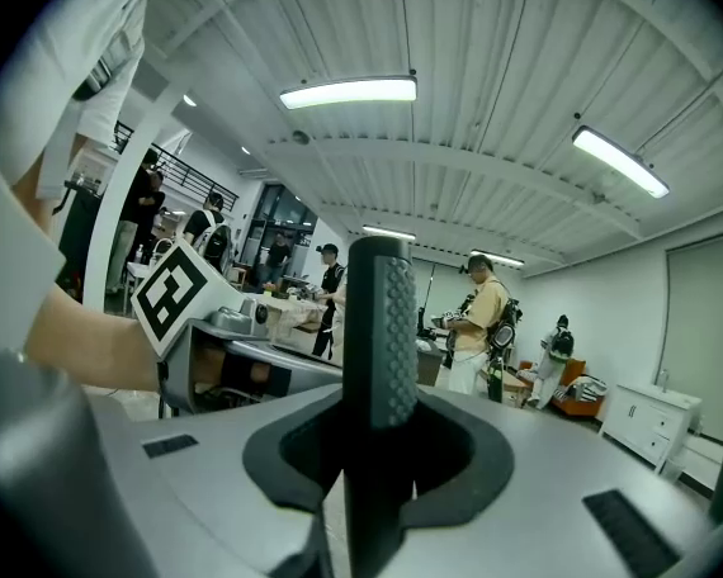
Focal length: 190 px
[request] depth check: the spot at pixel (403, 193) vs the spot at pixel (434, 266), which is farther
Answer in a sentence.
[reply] The spot at pixel (434, 266) is farther.
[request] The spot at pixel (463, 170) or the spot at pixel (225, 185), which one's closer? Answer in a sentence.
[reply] The spot at pixel (463, 170) is closest.
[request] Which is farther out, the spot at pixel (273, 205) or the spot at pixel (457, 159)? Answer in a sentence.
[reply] The spot at pixel (273, 205) is the more distant one.
